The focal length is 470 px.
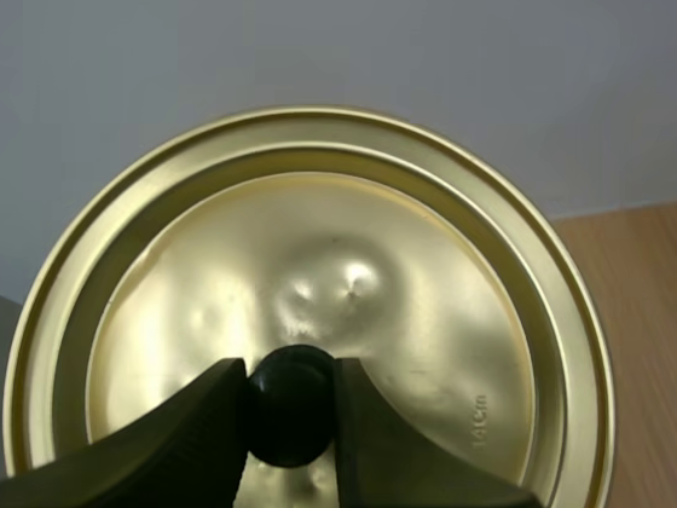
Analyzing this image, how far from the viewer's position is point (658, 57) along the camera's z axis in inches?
10.08

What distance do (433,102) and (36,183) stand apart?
10.42 inches

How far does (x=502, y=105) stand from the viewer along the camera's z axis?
11.06 inches

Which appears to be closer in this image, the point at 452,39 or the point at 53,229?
the point at 452,39

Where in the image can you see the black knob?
(289, 410)

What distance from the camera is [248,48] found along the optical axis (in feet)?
0.77

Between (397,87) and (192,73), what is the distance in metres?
0.11

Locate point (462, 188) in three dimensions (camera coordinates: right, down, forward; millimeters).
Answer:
(40, -21, 151)

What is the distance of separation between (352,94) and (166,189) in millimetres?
146

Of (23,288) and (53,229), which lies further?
(23,288)

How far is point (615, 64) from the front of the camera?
0.26 m

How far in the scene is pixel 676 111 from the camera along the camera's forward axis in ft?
0.97

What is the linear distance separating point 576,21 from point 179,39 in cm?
19.5

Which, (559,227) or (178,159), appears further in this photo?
(559,227)

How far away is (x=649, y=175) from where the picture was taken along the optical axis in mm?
353

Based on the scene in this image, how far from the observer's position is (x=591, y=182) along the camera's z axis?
357mm

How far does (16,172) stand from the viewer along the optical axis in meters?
0.30

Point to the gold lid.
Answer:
[429,282]

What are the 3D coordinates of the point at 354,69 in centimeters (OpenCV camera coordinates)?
(0.9, -9.8, 25.0)
